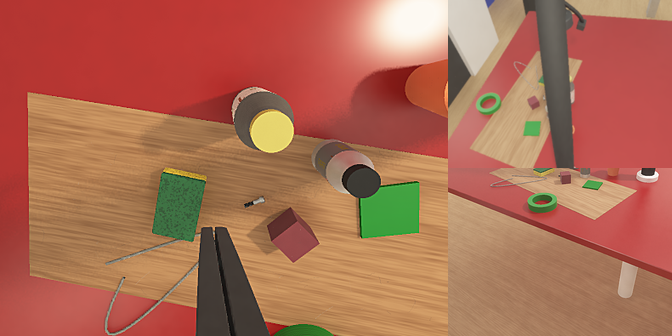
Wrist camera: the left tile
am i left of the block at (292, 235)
Yes.
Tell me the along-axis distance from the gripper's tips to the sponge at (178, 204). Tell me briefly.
Roughly 257 millimeters.
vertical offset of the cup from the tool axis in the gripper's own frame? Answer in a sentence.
Moving 23 millimeters up aligns it.
